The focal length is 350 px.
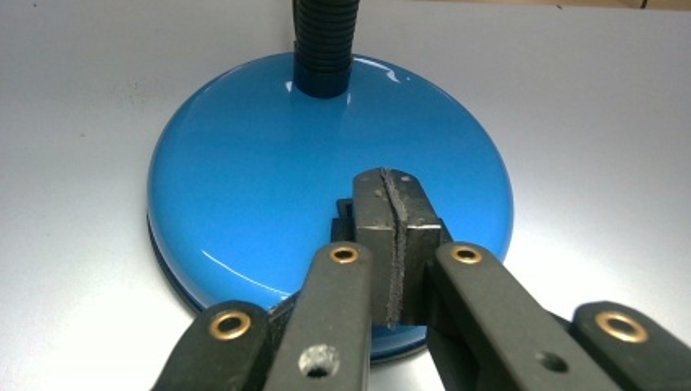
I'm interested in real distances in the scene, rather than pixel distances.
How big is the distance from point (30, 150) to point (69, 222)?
44mm

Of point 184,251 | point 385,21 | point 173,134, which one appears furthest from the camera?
point 385,21

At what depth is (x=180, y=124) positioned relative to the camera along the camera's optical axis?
5.24 inches

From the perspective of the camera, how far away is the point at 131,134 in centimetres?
15.8

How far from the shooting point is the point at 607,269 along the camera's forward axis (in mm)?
149

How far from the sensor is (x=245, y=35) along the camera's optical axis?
0.217 m

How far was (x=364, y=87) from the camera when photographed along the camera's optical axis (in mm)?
159

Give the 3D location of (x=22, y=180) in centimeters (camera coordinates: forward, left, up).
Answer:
(13.7, 12.6, 0.6)

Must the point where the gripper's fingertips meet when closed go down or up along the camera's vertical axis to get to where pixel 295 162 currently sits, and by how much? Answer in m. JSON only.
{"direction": "up", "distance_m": 0.019}

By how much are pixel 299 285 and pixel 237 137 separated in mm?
62

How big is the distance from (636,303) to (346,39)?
0.157 metres

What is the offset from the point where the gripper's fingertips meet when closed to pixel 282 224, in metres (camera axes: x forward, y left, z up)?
(0.001, 0.030, -0.003)

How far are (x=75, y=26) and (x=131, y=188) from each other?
130 mm

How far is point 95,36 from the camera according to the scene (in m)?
0.197

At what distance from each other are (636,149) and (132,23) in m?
0.305

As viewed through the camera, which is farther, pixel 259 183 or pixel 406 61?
pixel 406 61

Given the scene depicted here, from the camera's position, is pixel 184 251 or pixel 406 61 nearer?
pixel 184 251

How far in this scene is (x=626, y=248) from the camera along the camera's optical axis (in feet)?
0.518

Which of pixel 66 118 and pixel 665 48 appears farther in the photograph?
pixel 665 48

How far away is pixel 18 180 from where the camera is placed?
0.136 m

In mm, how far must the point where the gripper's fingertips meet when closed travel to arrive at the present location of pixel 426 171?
34

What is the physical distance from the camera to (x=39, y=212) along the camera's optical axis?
0.130 metres

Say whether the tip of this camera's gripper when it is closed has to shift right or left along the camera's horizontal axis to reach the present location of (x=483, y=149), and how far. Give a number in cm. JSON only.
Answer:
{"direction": "right", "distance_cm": 4.8}

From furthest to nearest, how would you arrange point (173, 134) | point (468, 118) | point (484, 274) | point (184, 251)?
point (468, 118)
point (173, 134)
point (184, 251)
point (484, 274)

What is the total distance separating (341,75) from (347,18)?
23mm

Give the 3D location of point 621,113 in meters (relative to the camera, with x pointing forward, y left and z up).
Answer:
(0.222, -0.177, 0.052)

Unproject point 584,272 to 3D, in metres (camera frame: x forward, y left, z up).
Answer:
(0.147, -0.101, -0.033)
